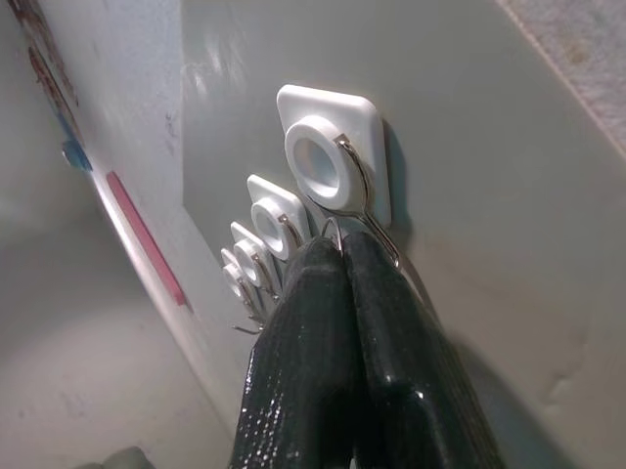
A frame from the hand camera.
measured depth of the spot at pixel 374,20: 8.0 cm.
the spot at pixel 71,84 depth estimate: 63.7 cm.
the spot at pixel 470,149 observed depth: 7.6 cm.
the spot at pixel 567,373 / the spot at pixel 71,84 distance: 75.3 cm.
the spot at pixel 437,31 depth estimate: 7.0 cm.
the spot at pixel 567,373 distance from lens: 8.1 cm.
